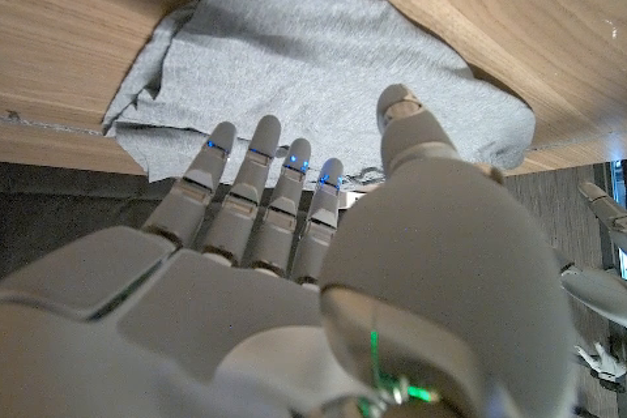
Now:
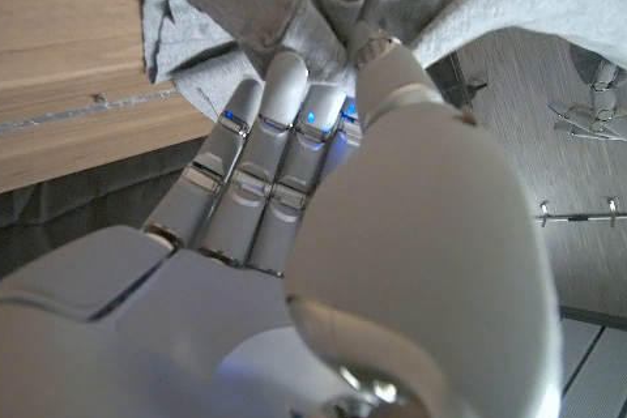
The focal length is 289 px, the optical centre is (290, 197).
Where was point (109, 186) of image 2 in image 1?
[24, 186]
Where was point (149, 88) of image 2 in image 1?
[78, 124]
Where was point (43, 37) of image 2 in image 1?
out of view
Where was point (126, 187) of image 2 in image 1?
[41, 194]
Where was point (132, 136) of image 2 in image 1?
[61, 153]
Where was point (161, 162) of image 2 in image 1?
[91, 184]
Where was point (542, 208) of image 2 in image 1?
hidden
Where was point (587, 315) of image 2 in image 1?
out of view
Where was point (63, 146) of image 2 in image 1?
out of view
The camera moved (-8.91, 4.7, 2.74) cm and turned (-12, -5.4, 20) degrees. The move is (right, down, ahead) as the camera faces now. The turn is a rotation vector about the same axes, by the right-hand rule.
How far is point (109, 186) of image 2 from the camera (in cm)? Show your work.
In image 1: (24, 186)
Lens distortion: small
Without the rotation = (24, 186) rotated by (12, 5.4, -20) degrees = (72, 210)
Parallax in x = 72 - 109 = -37 px
Pixels from centre = 72 - 290 = -218 px
Depth = (focal length × move right - pixels from centre × move ahead) / parallax = (289 × (-8.91) - (-218) × 2.74) / (-37) = (-2574.99 - (-597.32)) / (-37) = -1977.67 / (-37) = 53.5 cm
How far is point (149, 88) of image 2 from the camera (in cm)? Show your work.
In image 1: (78, 124)
Lens distortion: small, but non-square pixels can throw off triangulation
Depth ≈ 31.4 cm
